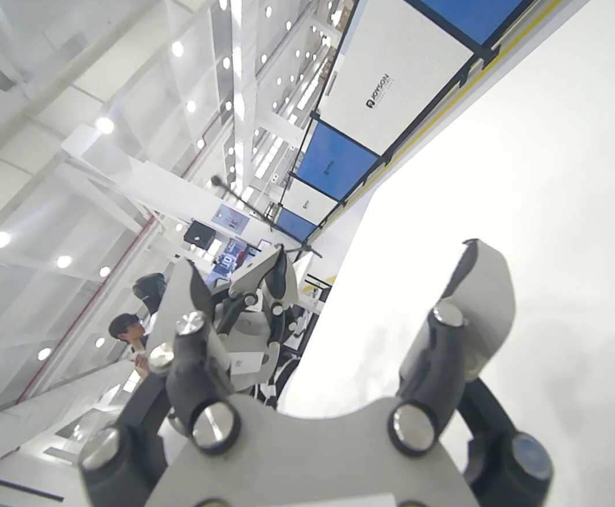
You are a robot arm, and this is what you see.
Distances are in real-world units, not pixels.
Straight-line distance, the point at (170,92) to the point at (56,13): 5.8 feet.
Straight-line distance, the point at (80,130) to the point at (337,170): 12.9 feet.
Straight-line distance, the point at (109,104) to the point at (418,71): 15.7 feet.
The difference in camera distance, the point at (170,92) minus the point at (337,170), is 5.7 feet.
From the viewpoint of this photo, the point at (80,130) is 13.3 feet away.
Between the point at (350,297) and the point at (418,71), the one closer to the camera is the point at (350,297).
